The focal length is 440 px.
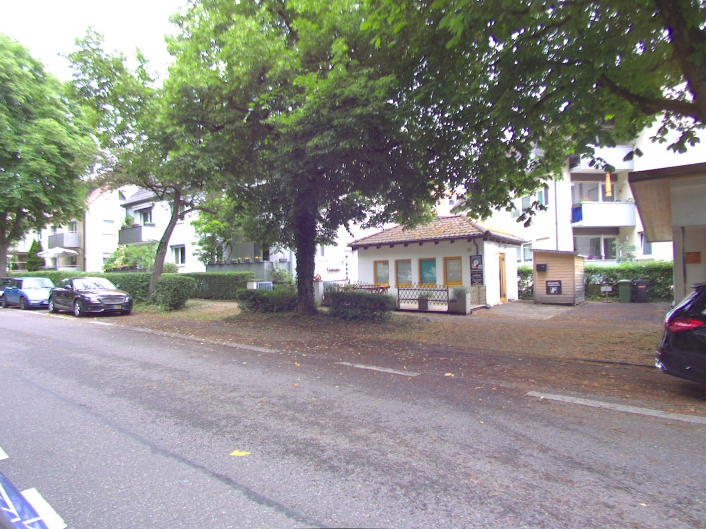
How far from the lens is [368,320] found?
11423 millimetres

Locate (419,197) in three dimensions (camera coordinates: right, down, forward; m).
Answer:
(2.02, -2.00, 13.50)

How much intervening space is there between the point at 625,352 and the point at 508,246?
1091 centimetres

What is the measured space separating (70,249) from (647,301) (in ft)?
142

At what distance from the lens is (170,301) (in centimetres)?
1691

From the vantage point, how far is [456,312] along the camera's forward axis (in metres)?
14.8

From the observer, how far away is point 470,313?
14.7 metres

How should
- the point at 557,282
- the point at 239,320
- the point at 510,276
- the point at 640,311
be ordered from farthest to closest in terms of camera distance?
the point at 510,276
the point at 557,282
the point at 640,311
the point at 239,320

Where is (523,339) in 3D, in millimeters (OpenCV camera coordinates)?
(3713, 1585, 9645)

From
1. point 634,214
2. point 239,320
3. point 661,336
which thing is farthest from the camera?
point 634,214

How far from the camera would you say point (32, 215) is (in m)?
31.5

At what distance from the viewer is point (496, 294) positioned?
58.8ft

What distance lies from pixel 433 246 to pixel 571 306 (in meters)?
5.87

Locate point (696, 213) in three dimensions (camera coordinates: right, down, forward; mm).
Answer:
(8827, -1289, 11467)

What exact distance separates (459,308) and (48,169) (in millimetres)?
25514

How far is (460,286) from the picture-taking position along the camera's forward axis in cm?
1777

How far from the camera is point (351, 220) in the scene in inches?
517

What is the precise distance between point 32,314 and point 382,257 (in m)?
14.6

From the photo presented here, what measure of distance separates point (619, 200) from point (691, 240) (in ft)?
36.8

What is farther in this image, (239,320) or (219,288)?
(219,288)

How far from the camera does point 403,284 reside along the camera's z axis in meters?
19.4

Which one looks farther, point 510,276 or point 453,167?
point 510,276

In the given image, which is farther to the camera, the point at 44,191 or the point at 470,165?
the point at 44,191
